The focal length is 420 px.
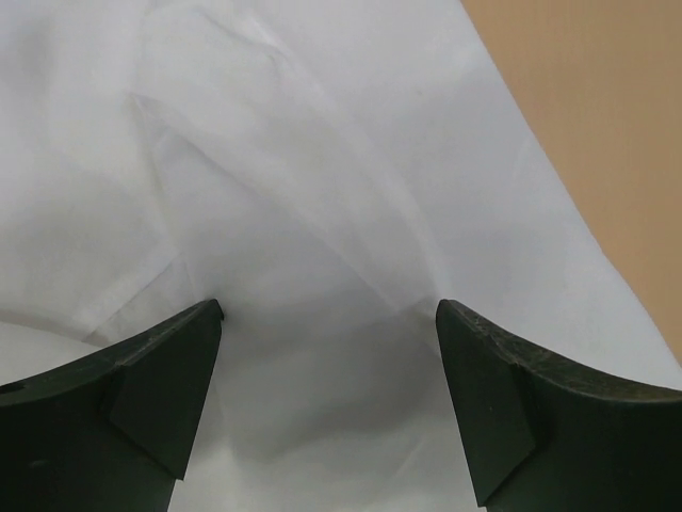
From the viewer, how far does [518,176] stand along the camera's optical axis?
156 millimetres

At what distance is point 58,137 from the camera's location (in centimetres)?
13.5

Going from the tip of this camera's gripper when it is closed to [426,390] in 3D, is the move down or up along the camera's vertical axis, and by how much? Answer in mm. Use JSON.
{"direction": "down", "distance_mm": 31}

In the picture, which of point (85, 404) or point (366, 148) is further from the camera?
point (366, 148)

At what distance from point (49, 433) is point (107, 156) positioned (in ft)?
0.330

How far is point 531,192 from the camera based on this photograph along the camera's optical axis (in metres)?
0.157

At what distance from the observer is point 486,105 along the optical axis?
15.2cm

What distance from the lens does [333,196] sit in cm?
14.5

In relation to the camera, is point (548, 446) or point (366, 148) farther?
point (366, 148)

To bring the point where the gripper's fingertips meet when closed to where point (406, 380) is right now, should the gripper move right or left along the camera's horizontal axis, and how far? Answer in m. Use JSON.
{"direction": "right", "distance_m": 0.029}

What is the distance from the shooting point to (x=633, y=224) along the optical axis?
0.166 metres

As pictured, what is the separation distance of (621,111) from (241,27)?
14.6cm

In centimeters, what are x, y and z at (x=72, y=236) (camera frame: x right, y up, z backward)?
(-9.0, 0.9, -13.7)

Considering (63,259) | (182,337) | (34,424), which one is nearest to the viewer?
(34,424)

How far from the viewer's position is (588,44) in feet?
0.516

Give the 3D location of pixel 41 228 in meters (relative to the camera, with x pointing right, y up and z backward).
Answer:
(-0.100, 0.011, -0.136)

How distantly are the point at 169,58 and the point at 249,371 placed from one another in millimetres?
110

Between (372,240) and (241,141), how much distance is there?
5.6 cm

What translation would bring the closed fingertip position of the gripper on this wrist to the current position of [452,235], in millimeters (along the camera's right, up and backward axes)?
(46, 26, -4)

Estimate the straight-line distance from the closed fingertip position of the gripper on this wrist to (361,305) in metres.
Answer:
0.013

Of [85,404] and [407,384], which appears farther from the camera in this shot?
[407,384]

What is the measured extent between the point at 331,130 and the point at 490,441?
10.6 cm

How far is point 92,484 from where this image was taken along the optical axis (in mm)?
76

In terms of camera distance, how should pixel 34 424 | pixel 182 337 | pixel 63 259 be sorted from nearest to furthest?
1. pixel 34 424
2. pixel 182 337
3. pixel 63 259

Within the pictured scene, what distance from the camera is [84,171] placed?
0.448ft

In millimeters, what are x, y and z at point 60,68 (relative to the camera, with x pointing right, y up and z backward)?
(-92, 62, -133)

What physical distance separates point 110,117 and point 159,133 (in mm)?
17
